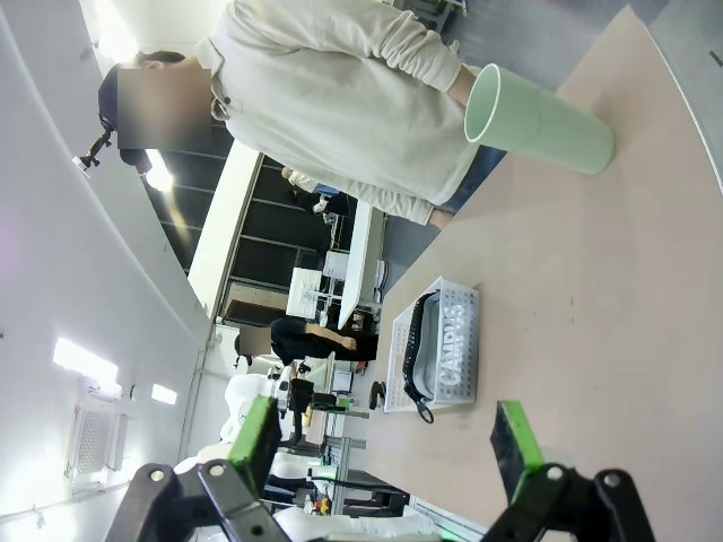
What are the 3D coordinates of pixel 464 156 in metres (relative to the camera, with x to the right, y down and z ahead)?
(0.218, -0.255, 0.776)

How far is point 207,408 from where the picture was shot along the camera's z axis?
5259mm

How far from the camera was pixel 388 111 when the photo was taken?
723 millimetres

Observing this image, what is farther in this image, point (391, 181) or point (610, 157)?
point (391, 181)

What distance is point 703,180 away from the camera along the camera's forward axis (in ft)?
0.742

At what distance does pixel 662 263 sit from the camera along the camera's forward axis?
0.270 m

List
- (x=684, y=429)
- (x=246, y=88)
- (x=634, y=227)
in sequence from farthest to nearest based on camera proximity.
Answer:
1. (x=246, y=88)
2. (x=634, y=227)
3. (x=684, y=429)

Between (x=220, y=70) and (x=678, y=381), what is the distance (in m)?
0.840

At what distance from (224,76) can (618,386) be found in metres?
0.801

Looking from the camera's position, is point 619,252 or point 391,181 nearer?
point 619,252

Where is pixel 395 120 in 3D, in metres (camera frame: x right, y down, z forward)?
(0.076, -0.308, 0.732)

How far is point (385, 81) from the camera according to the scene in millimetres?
689

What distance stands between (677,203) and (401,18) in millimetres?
538

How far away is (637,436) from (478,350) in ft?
1.078

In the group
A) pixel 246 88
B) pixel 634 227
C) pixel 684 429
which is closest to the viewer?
pixel 684 429

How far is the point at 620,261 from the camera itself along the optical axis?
1.071 feet

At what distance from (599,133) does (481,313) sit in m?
0.339

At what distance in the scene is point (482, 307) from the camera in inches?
23.95

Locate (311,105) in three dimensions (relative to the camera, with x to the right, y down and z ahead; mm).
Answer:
(-82, -332, 716)

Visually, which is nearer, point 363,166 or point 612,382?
point 612,382

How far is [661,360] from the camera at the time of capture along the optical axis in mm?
256

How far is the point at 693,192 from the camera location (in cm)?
23.8

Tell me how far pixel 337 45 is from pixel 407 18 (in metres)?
0.130
